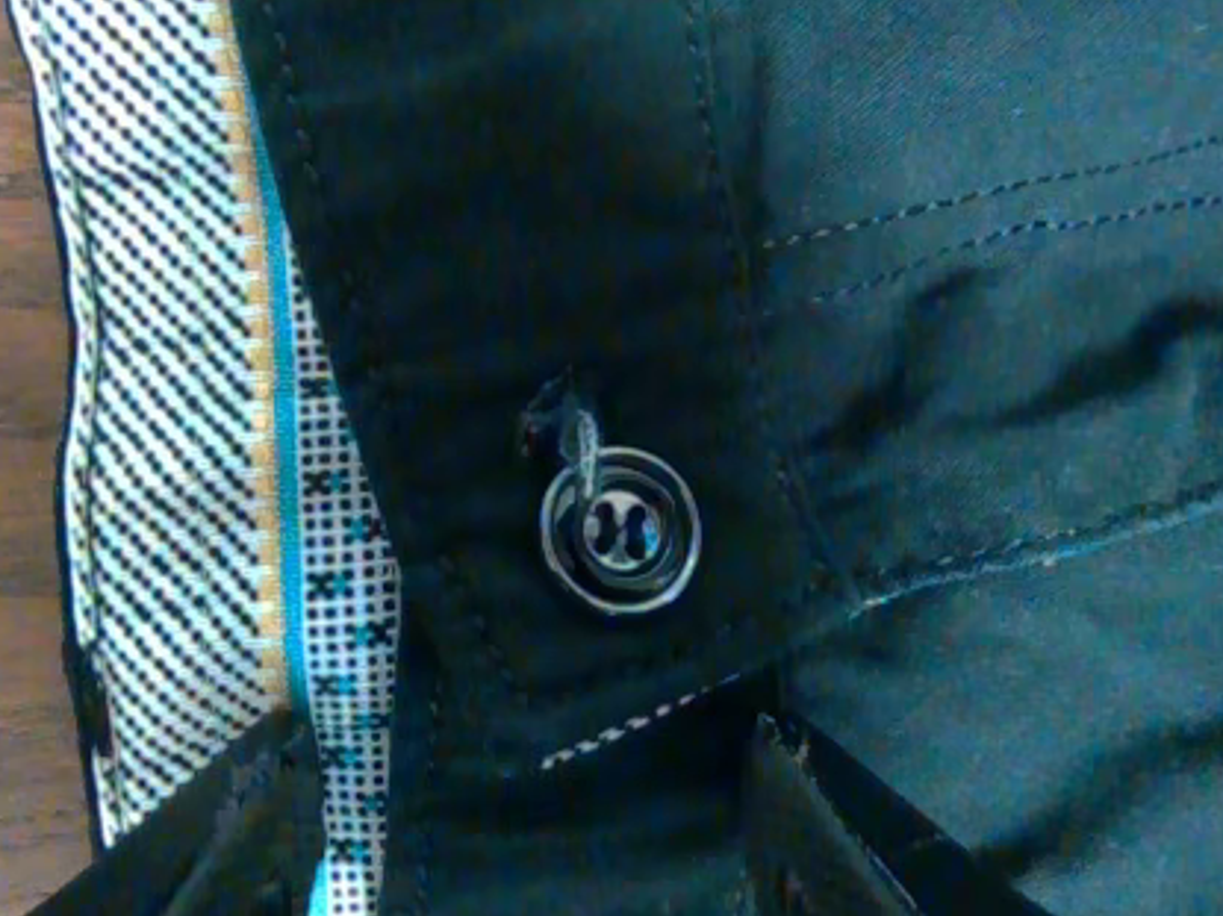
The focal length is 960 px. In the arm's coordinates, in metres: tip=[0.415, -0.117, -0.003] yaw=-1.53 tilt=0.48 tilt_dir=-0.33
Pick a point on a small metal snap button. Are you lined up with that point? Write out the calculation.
Small metal snap button: pixel (623, 537)
Where the gripper would land: (527, 760)
Error right in the picture ≈ 0.008 m
Error up in the picture ≈ 0.023 m
Picture right, in the arm's axes = (cos(yaw), sin(yaw)) = (cos(-1.53), sin(-1.53)) = (0.041, -0.999)
Picture up, in the arm's axes = (-sin(yaw), cos(yaw)) = (0.999, 0.041)
Move = error right × picture right + error up × picture up = 0.008 × (0.041, -0.999) + 0.023 × (0.999, 0.041) = (0.023, -0.007) m
Goal = tip + move = (0.415, -0.117) + (0.023, -0.007) = (0.438, -0.124) m
Length of the move = √(0.023² + (-0.007)²) = 0.024 m
Lined up (within 0.02 m)? 0.024 ≥ 0.02, so no
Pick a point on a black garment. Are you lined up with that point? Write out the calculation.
Black garment: pixel (956, 184)
Where the gripper would land: (527, 760)
Error right in the picture ≈ 0.047 m
Error up in the picture ≈ 0.060 m
Picture right, in the arm's axes = (cos(yaw), sin(yaw)) = (cos(-1.53), sin(-1.53)) = (0.041, -0.999)
Picture up, in the arm's axes = (-sin(yaw), cos(yaw)) = (0.999, 0.041)
Move = error right × picture right + error up × picture up = 0.047 × (0.041, -0.999) + 0.060 × (0.999, 0.041) = (0.062, -0.044) m
Goal = tip + move = (0.415, -0.117) + (0.062, -0.044) = (0.477, -0.161) m
Length of the move = √(0.062² + (-0.044)²) = 0.076 m
Lined up (within 0.02 m)? 0.076 ≥ 0.02, so no
